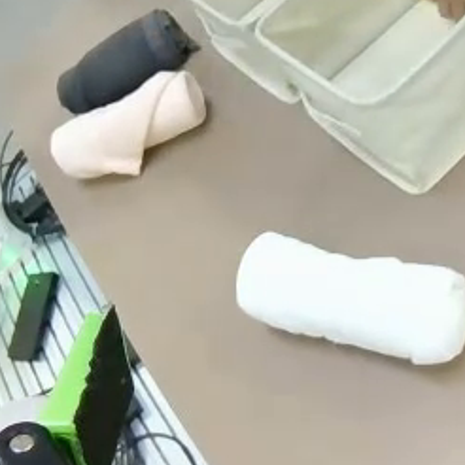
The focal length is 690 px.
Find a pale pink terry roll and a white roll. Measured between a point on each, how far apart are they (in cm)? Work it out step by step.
Pale pink terry roll: pixel (101, 142), depth: about 86.4 cm
White roll: pixel (392, 307), depth: about 55.3 cm
Offset in the image plane: about 35.8 cm
Depth offset = 86.4 - 55.3 = 31.1 cm
Distance = sqrt(offset in the image plane^2 + depth offset^2) = sqrt(35.8^2 + 31.1^2) = 47.4 cm
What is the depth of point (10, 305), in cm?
106.2
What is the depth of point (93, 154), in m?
0.870
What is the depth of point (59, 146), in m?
0.889
